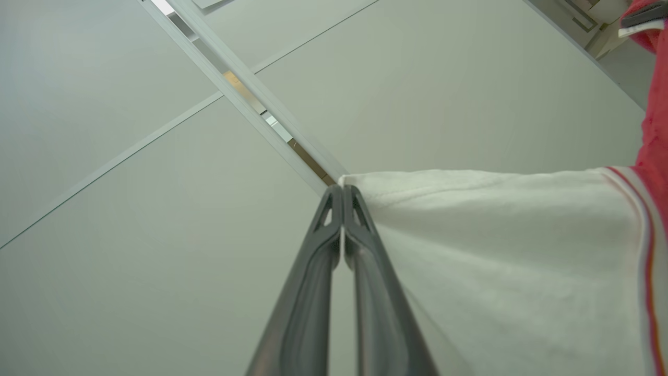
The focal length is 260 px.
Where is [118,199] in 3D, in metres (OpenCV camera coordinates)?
(-0.468, 0.044, 0.541)

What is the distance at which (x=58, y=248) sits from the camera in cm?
49.7

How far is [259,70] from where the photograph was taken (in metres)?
0.671

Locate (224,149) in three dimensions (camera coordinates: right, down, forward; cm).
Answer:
(-25.9, -7.2, 60.3)

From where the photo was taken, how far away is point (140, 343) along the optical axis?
0.473 meters

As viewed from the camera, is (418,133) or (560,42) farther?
(560,42)

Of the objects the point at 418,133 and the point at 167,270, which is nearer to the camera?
the point at 167,270

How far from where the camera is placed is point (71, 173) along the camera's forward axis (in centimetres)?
53.3

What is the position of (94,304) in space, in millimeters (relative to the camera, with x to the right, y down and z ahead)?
(-475, 250, 481)

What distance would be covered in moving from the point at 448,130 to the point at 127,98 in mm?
809

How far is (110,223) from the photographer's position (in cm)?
52.6

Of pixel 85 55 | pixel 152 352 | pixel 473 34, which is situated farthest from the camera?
pixel 473 34

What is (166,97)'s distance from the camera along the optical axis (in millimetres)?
612

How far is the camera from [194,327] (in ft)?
1.615

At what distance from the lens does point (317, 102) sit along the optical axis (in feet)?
2.193

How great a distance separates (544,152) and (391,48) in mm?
507

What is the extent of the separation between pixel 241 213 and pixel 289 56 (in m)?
0.444

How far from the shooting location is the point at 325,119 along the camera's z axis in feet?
2.158

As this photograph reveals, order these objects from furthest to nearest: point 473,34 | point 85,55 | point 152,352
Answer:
point 473,34 > point 85,55 > point 152,352

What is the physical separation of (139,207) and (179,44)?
42.9cm

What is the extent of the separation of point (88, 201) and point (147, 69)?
1.124 ft

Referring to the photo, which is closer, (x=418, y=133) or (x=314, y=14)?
(x=418, y=133)

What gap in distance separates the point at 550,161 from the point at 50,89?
1.267m
